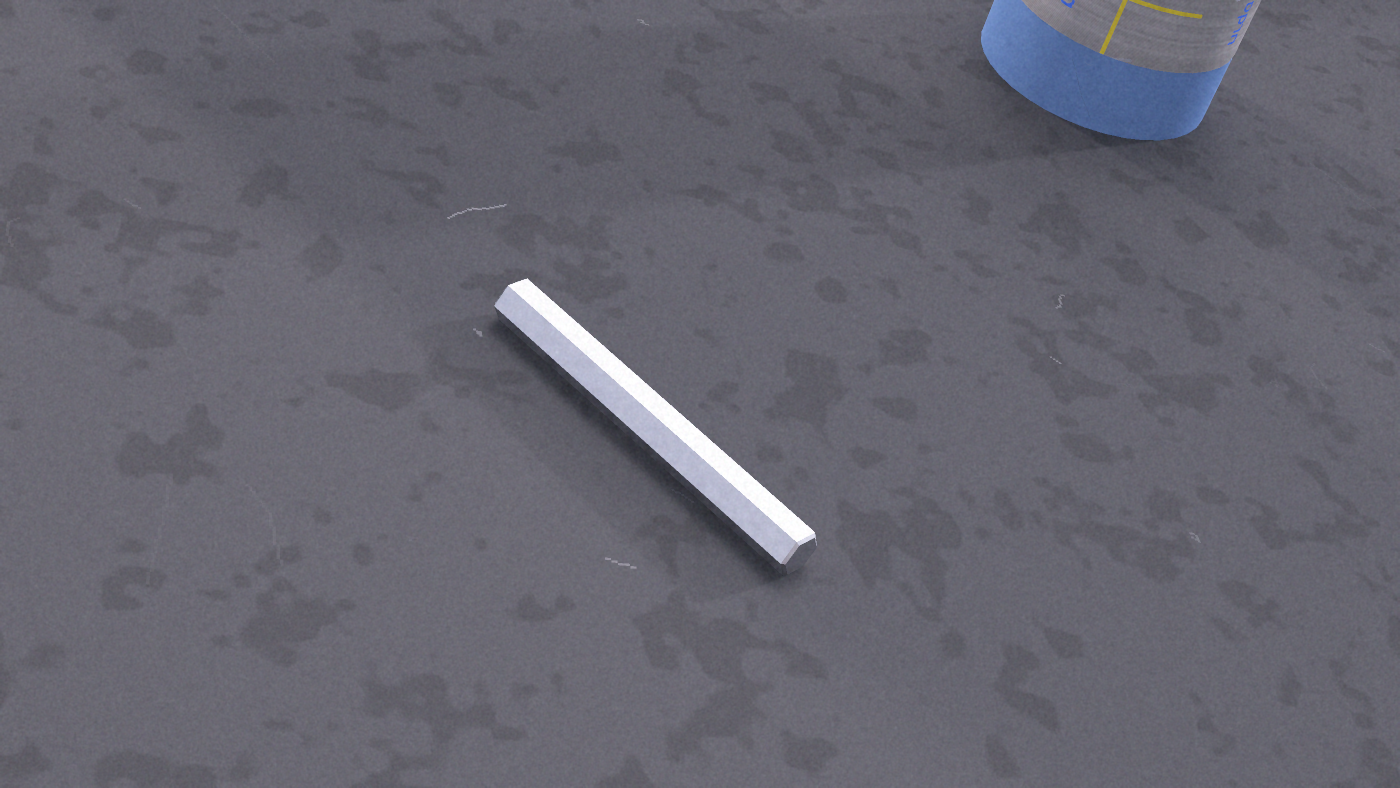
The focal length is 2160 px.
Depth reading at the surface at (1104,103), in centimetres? 39.7 cm.
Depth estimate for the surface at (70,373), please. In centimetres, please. 27.7 cm.
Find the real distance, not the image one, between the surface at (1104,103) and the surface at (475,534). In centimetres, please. 17.5 cm.
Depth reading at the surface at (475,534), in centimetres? 27.5 cm.
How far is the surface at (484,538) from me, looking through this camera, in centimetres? 27.5 cm.
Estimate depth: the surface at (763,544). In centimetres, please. 28.3 cm.
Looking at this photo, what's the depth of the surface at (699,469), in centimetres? 28.8 cm.
